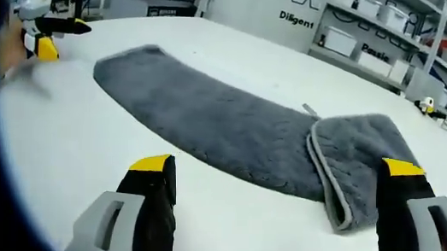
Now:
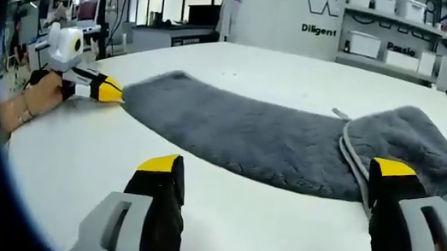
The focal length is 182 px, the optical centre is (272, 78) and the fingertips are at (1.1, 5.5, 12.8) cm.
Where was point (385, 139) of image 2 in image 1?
[353, 144]
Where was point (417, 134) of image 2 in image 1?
[384, 143]
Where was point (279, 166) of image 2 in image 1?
[246, 159]
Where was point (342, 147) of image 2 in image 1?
[309, 145]
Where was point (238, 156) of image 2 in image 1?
[205, 144]
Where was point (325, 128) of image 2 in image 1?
[294, 124]
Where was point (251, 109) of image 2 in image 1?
[222, 95]
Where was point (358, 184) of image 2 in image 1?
[322, 185]
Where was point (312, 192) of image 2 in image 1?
[276, 188]
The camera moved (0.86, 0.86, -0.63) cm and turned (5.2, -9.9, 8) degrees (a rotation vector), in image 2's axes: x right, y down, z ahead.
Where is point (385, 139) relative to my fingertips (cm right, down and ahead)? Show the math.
Match in image 1: (353, 144)
Lens distortion: too large to triangulate
Depth by eye ≈ 18.0 cm
Right of the camera ≈ 13.8 cm
Down from the camera ≈ 7.5 cm
From the fingertips = (right, down, depth) - fingertips = (13.8, 7.5, 18.0) - (1.1, 5.5, 12.8) = (12.7, 2.0, 5.2) cm
Between the fingers? no
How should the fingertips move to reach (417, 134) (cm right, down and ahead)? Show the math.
Match in image 1: (384, 143)
Lens distortion: too large to triangulate
Depth by eye ≈ 16.5 cm
Right of the camera ≈ 18.3 cm
Down from the camera ≈ 7.1 cm
From the fingertips = (right, down, depth) - fingertips = (18.3, 7.1, 16.5) - (1.1, 5.5, 12.8) = (17.2, 1.6, 3.7) cm
Between the fingers? no
